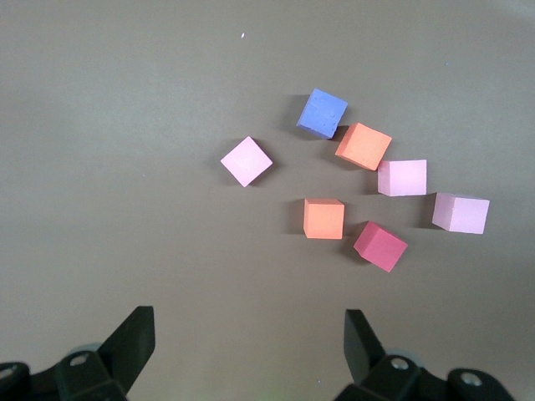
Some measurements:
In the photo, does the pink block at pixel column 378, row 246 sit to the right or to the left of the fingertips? right
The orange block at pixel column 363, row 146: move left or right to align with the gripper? left
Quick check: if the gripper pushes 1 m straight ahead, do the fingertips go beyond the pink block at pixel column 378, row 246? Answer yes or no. yes
